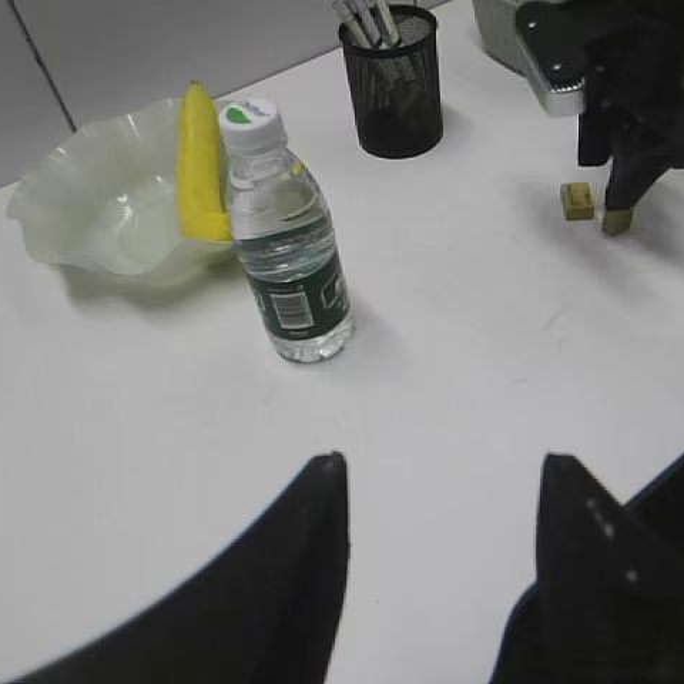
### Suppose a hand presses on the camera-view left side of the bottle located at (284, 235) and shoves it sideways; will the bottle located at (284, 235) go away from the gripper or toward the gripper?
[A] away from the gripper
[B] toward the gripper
[B] toward the gripper

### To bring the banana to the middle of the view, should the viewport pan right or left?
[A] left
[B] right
[A] left

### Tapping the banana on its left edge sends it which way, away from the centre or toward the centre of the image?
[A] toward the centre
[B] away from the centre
[A] toward the centre

